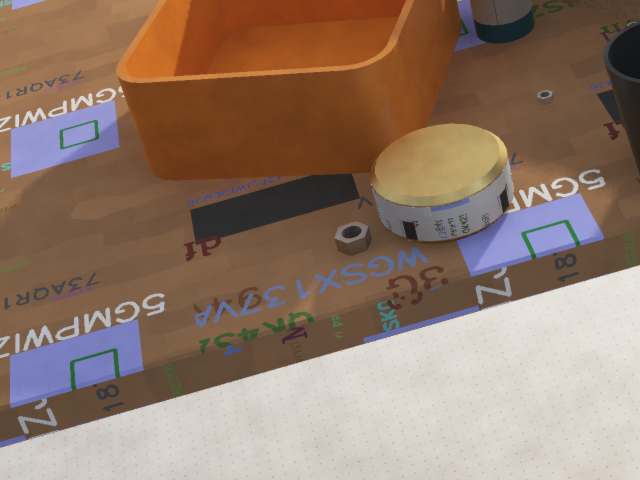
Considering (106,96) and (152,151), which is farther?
(106,96)

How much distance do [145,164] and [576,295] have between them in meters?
0.869

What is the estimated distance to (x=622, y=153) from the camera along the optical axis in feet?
3.238

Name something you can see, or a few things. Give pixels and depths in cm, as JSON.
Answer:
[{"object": "can", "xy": [442, 183], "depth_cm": 94.3}, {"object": "bin", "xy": [284, 102], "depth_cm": 101.6}]

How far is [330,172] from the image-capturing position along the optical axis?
1.042m

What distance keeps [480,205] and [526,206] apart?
0.039m

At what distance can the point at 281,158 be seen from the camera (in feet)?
3.430

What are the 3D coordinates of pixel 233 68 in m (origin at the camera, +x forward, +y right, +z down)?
(1.183, -0.065, -0.128)

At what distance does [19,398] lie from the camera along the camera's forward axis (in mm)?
928

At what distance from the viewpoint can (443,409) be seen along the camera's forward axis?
5.752ft

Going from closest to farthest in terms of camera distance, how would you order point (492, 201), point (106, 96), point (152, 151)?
point (492, 201) < point (152, 151) < point (106, 96)

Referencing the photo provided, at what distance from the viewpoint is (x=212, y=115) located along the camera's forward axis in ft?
3.406

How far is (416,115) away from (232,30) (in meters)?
0.240

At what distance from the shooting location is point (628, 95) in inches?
35.59

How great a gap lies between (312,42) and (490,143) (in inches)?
10.35

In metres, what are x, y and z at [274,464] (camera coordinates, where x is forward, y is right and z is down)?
(1.744, -0.050, 0.247)

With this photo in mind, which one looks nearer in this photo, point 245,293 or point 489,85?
point 245,293

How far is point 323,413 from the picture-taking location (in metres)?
1.793
